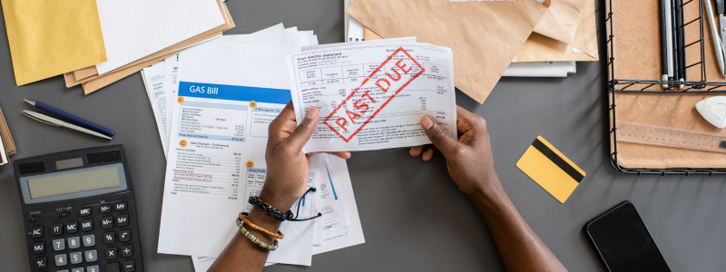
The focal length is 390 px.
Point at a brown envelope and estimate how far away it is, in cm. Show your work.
Pixel: (128, 72)
Edges: (84, 88), (220, 32)
Size in the image = sqrt((220 - 84)^2 + (88 - 32)^2) = 147 px
Actual size ≈ 21.4 cm
Depth = focal length * actual size / size in the image = 390 * 21.4 / 147 = 56.8 cm
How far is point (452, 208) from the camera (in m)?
0.579
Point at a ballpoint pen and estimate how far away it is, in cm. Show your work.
Pixel: (72, 118)
Edges: (24, 100), (112, 134)
Size in the image = sqrt((112 - 24)^2 + (134 - 100)^2) = 94 px
Actual size ≈ 13.5 cm
Depth = focal length * actual size / size in the image = 390 * 13.5 / 94 = 56.0 cm
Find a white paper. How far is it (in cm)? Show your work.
Pixel: (223, 148)
Edges: (214, 255), (232, 44)
Size in the image = sqrt((232 - 214)^2 + (255 - 44)^2) = 212 px
Actual size ≈ 30.4 cm
Depth = focal length * actual size / size in the image = 390 * 30.4 / 212 = 55.9 cm
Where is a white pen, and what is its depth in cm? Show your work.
Pixel: (61, 123)
Edges: (23, 111), (110, 138)
Size in the image = sqrt((110 - 23)^2 + (138 - 111)^2) = 91 px
Actual size ≈ 13.0 cm
Depth = focal length * actual size / size in the image = 390 * 13.0 / 91 = 55.7 cm
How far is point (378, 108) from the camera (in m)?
0.509
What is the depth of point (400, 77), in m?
0.500
